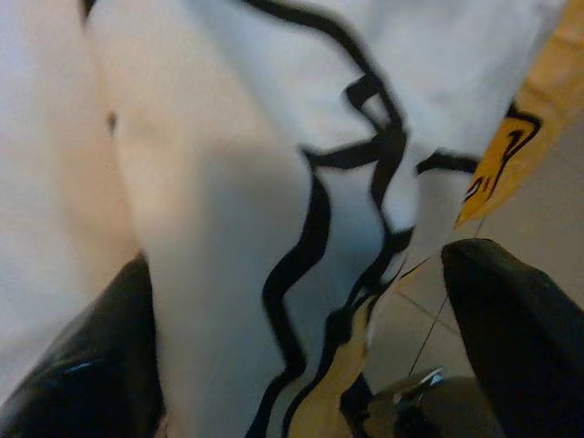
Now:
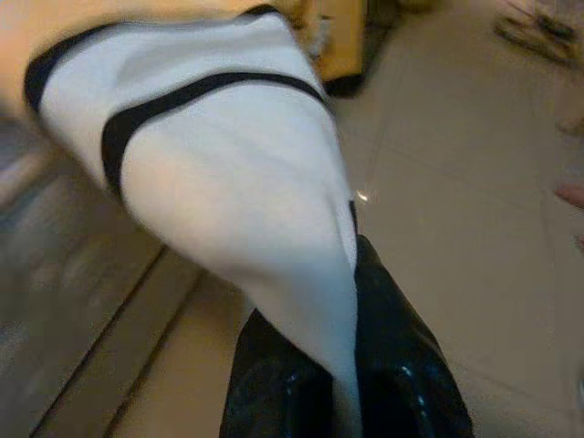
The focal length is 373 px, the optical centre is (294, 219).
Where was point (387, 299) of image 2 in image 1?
on the gripper
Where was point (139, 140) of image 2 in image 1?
moved
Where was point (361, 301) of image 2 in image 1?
on the gripper
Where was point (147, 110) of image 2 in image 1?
moved
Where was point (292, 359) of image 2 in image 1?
on the gripper
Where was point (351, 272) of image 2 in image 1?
on the gripper
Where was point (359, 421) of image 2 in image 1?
on the gripper
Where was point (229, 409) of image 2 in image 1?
on the gripper
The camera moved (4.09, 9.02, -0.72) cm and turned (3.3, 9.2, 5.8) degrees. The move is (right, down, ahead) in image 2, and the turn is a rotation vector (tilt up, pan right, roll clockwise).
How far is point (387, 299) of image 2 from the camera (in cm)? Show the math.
Match in image 1: it moves with the camera, so can't triangulate
Depth ≈ 6.4 cm
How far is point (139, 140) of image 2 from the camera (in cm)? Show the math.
Match in image 1: it moved, so can't triangulate
Depth ≈ 7.6 cm
